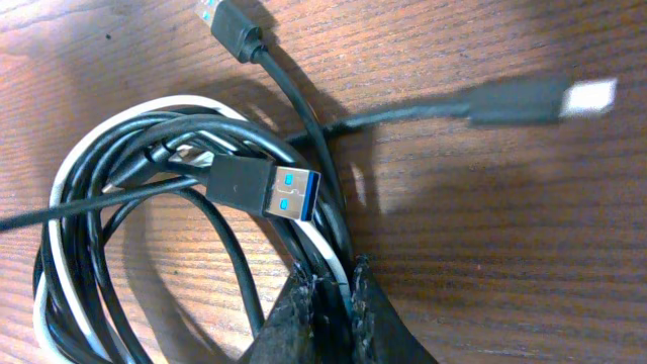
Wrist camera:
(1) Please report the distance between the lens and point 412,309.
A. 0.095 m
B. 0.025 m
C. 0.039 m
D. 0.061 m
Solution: A
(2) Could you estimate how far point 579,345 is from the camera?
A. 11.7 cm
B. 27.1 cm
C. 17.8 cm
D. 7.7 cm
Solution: D
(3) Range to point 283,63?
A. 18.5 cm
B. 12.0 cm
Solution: B
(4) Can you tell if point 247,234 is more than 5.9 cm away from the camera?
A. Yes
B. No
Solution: A
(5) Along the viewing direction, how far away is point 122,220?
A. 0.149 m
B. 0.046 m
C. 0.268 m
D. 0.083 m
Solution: A
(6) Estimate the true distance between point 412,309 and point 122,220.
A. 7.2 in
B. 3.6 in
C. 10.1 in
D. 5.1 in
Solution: D
